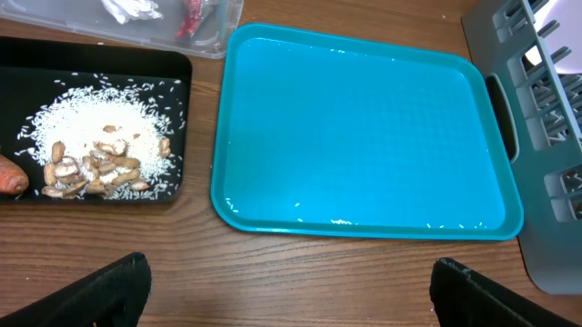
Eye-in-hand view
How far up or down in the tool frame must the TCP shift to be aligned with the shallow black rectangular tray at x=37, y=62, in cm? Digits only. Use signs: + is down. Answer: -2.8
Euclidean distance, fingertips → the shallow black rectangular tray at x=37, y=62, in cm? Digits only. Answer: 42.4
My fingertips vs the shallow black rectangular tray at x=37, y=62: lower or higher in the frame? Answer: lower
